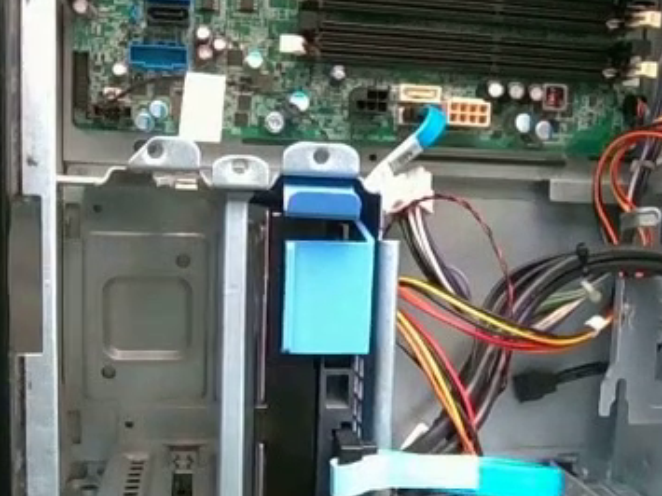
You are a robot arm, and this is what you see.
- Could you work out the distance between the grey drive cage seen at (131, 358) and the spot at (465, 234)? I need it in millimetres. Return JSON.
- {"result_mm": 159}
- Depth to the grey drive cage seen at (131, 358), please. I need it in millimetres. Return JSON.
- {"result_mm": 317}
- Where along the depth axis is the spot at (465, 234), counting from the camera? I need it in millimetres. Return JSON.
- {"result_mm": 338}
